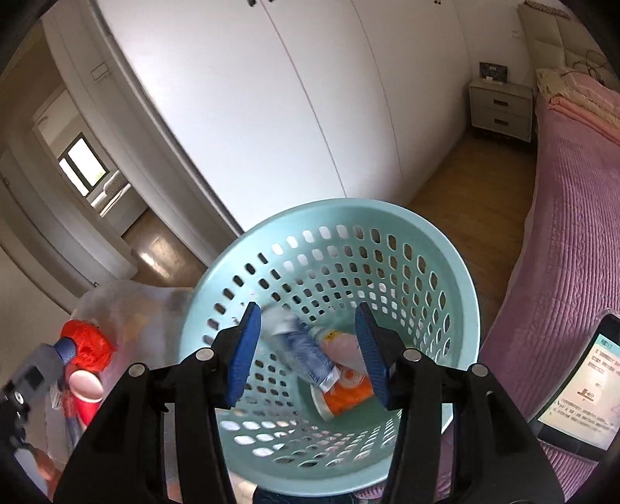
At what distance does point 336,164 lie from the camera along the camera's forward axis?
0.733m

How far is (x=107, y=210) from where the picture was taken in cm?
258.7

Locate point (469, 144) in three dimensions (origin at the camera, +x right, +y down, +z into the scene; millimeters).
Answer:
(1128, -758, 1280)

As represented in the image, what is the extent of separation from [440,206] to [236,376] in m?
1.247

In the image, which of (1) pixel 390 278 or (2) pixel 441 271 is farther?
(1) pixel 390 278

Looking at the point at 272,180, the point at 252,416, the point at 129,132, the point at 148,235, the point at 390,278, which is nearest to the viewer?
the point at 252,416

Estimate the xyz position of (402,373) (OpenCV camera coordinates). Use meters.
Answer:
(0.032, 0.042, 0.071)

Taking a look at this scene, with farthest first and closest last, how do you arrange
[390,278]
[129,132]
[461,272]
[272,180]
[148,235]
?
[148,235] > [129,132] > [272,180] > [390,278] > [461,272]

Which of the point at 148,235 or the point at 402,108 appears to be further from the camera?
the point at 148,235

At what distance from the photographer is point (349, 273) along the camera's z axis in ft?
1.003

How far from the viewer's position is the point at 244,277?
0.276 m

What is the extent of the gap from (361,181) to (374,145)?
0.153 metres

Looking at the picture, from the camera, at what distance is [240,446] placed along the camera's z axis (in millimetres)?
143

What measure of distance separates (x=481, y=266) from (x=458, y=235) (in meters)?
0.195

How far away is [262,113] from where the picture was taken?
50.2cm

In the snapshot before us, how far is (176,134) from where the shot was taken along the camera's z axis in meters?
0.390

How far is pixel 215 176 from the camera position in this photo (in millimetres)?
490

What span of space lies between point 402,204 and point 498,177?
2.232ft

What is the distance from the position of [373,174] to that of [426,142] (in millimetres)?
498

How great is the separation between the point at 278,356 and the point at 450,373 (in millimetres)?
253

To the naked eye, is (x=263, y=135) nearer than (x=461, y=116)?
Yes

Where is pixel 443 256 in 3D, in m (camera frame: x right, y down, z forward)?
(0.100, 0.003, 0.159)

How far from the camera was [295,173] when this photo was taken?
2.110 ft
